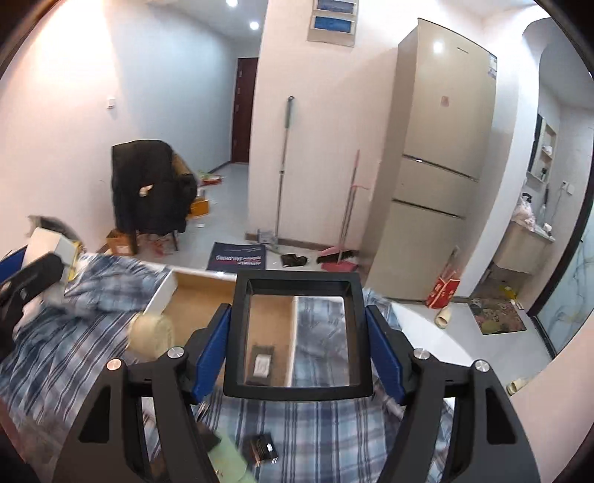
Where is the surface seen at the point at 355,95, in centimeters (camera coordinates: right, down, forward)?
(39.9, -102.6, 124.9)

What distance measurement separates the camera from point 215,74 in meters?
2.627

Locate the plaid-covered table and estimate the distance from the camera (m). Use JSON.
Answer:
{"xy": [327, 438], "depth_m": 0.218}

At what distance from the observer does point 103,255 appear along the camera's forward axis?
40.6 centimetres

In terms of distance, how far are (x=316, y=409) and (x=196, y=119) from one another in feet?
11.284

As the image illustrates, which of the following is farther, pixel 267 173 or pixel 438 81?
pixel 267 173

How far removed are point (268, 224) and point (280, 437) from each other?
1.705 m

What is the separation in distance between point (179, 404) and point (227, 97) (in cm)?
439.9

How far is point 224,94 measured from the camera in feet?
10.391

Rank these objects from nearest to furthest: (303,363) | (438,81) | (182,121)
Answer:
(303,363) → (438,81) → (182,121)

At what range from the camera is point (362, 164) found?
1.496 m

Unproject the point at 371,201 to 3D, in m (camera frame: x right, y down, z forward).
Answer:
(0.554, -0.343, 1.585)

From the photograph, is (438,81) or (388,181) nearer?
(438,81)

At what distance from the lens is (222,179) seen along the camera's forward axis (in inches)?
131.38

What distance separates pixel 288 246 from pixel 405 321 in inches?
60.31

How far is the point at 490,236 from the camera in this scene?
1172 mm

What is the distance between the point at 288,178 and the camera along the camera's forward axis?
1.627 metres

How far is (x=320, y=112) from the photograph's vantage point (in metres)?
1.351

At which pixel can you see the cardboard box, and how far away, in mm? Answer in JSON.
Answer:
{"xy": [193, 293], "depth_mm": 398}

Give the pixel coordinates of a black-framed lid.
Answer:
(297, 334)
